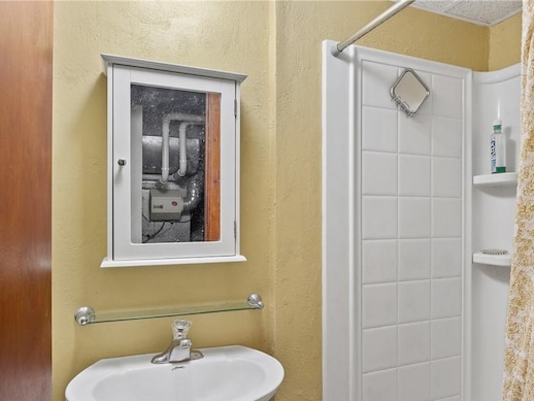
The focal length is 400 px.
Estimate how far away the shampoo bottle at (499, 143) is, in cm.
169.9
